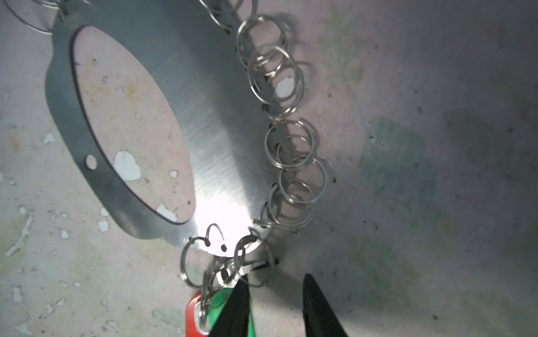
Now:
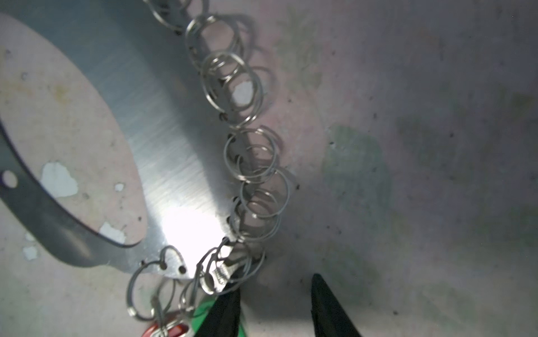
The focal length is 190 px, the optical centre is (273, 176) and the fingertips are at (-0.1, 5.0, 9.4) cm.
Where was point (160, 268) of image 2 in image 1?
[205, 244]
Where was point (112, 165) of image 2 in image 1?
[168, 154]
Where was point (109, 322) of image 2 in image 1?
[160, 291]
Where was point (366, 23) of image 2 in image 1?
[412, 16]
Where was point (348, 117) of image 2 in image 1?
[390, 111]
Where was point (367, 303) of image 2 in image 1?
[403, 303]
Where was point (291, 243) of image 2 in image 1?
[325, 235]
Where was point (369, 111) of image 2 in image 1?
[413, 105]
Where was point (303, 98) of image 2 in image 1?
[343, 93]
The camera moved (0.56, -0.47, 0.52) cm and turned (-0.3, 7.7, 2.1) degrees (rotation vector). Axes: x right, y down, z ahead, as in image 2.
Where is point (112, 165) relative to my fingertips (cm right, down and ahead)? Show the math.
Match in image 1: (168, 154)
Lens distortion: small
Corrected for the turn = (168, 154) rotated by (0.3, -7.7, -2.1) degrees = (131, 156)
Disparity in x = 131 - 112 = 19 px
Pixels from centre = 131 - 273 = -142 px
Depth = (focal length × move right - pixels from centre × move ahead) / disparity = (190 × 0.56 - (-142) × 0.52) / 19 = (106.4 - (-73.84)) / 19 = 180.24 / 19 = 9.5 cm
Right of the camera = (x - centre x) × depth / focal length = (112 - 273) × 9.5 / 190 = -8.1 cm
Down from the camera = (y - centre y) × depth / focal length = (165 - 176) × 9.5 / 190 = -0.6 cm
Offset = (right, down, depth) - fingertips = (-8.1, -0.6, 9.5) - (-0.1, 5.0, 9.4) = (-8.0, -5.6, 0.1) cm
Is that point where the fingertips would close? no
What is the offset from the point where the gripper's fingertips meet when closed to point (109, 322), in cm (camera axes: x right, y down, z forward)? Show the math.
Match in image 1: (160, 291)
Lens distortion: small
Corrected for the turn = (160, 291) rotated by (0.3, -7.7, -2.1) degrees = (128, 305)
Disparity in x = 128 - 109 = 19 px
Pixels from centre = 128 - 273 = -145 px
Depth = (focal length × move right - pixels from centre × move ahead) / disparity = (190 × 0.56 - (-145) × 0.52) / 19 = (106.4 - (-75.4)) / 19 = 181.8 / 19 = 9.6 cm
Right of the camera ≈ -8.4 cm
Down from the camera ≈ 7.0 cm
Offset = (right, down, depth) - fingertips = (-8.4, 7.0, 9.6) - (-0.1, 5.0, 9.4) = (-8.3, 2.0, 0.2) cm
Is that point where the fingertips would close? no
